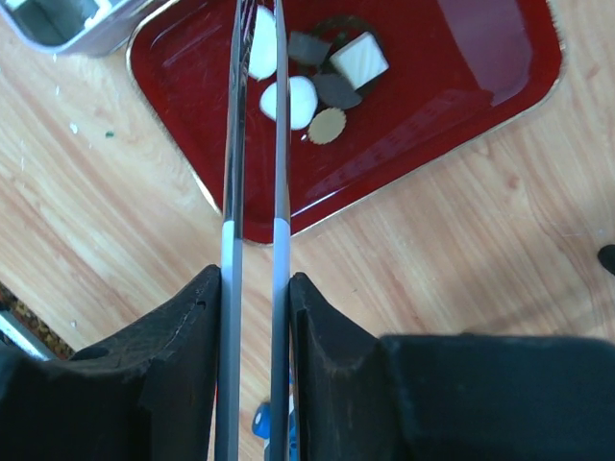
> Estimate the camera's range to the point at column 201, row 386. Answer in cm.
roughly 9.8 cm
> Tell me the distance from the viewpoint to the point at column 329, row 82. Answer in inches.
roughly 10.3 in
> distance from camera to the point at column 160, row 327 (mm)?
roughly 89 mm
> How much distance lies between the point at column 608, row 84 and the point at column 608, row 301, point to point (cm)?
roughly 17.4 cm
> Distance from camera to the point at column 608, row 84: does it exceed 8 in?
yes
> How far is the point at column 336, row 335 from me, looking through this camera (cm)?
roughly 8.6 cm
